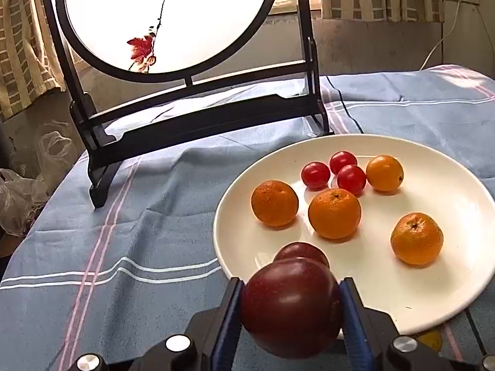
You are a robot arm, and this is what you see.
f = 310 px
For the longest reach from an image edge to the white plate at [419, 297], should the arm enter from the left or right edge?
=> left
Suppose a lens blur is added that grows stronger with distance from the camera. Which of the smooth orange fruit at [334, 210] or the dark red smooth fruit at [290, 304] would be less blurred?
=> the dark red smooth fruit
